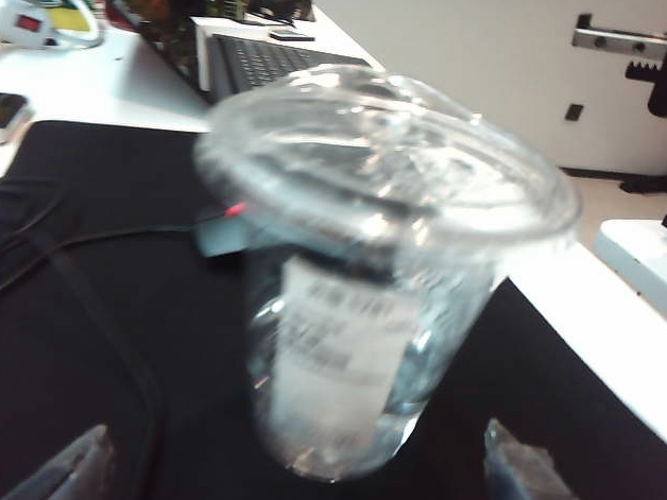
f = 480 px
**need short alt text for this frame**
A clear lidded plastic cup with a printed label, seen up close between two gripper tips at a desk.

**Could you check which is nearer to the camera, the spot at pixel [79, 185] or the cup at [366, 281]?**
The cup at [366, 281].

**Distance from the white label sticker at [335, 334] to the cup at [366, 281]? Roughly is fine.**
About 2 centimeters.

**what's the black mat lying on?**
a white table

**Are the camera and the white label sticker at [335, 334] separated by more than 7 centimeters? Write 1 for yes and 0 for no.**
1

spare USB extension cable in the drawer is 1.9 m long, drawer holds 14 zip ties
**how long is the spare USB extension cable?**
The spare USB extension cable is 1.9 m long.

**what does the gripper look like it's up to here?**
It seems to be picking up or handling a clear plastic cup.

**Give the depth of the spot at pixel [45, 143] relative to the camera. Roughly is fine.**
About 32 centimeters.

